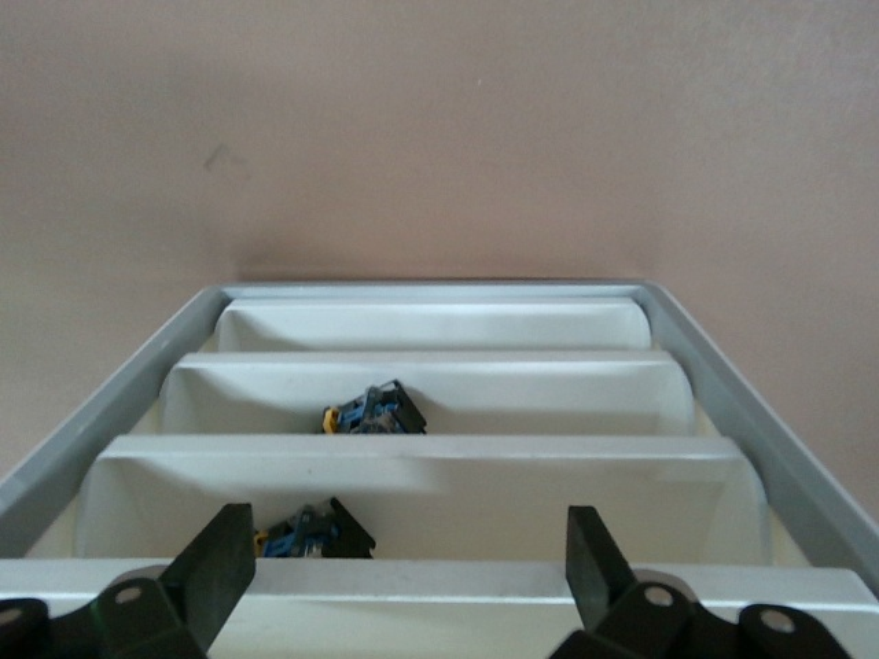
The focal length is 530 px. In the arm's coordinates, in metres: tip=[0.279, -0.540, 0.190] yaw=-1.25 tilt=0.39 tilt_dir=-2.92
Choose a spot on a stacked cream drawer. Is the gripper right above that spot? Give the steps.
Stacked cream drawer: pixel (425, 578)
Going straight down, the gripper lands at: (410, 536)
Gap right in the picture ≈ 0.005 m
Gap up in the picture ≈ -0.003 m
Picture right, in the arm's axes = (cos(yaw), sin(yaw)) = (cos(-1.25), sin(-1.25)) = (0.315, -0.949)
Picture up, in the arm's axes = (-sin(yaw), cos(yaw)) = (0.949, 0.315)
Move = gap right × picture right + gap up × picture up = 0.005 × (0.315, -0.949) + (-0.003) × (0.949, 0.315) = (-0.001, -0.006) m
New position = tip + move = (0.279, -0.540) + (-0.001, -0.006) = (0.278, -0.546) m
Length of the move = √((-0.001)² + (-0.006)²) = 0.006 m
Lined up (within 0.02 m)? 0.006 < 0.02, so yes
